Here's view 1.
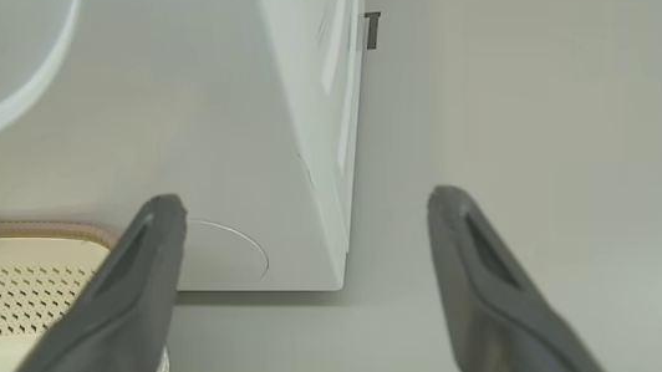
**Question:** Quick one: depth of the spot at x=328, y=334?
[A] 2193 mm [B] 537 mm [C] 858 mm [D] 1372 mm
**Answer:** B

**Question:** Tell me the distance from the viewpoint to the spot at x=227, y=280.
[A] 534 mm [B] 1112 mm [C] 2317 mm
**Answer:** A

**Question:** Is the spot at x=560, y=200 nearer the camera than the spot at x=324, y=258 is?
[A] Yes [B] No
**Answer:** B

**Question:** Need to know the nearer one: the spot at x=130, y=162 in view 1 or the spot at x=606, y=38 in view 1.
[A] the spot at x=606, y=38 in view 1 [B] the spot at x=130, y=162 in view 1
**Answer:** B

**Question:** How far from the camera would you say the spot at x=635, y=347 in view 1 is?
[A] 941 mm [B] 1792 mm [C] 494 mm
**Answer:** C

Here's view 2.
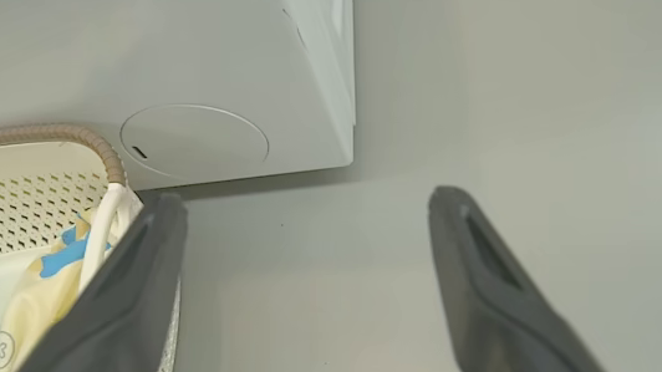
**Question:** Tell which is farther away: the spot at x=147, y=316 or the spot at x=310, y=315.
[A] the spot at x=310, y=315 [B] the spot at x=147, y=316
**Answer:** A

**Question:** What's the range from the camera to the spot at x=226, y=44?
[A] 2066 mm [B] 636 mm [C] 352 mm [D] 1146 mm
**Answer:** C

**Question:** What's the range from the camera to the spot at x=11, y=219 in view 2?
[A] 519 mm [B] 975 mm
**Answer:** A

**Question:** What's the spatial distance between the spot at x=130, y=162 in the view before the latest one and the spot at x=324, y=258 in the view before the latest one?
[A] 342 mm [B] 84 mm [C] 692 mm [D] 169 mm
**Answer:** D

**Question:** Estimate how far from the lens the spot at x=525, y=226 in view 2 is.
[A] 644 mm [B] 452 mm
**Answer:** B

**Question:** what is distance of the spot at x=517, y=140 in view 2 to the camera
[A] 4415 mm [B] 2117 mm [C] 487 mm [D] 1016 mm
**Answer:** C

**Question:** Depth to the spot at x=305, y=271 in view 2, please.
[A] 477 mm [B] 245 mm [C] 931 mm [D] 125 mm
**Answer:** A

